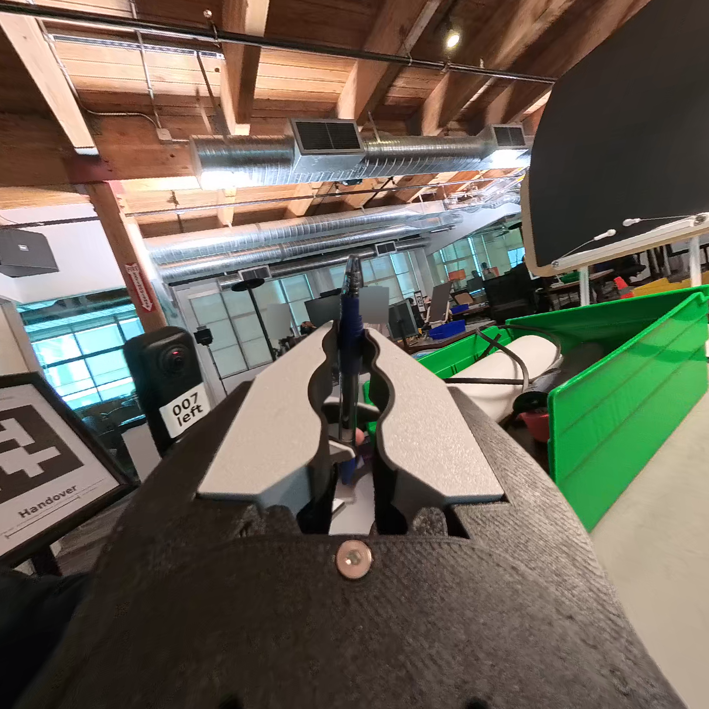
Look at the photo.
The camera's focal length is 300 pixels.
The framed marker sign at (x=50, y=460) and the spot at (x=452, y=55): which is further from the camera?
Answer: The spot at (x=452, y=55).
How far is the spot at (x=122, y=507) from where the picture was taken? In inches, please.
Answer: 114.7 inches.
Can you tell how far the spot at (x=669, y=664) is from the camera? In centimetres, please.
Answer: 12.1 centimetres.
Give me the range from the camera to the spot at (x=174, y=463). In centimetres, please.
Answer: 7.0 centimetres.
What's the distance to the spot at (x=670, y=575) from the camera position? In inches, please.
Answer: 5.9 inches.
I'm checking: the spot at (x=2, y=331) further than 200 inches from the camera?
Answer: No.
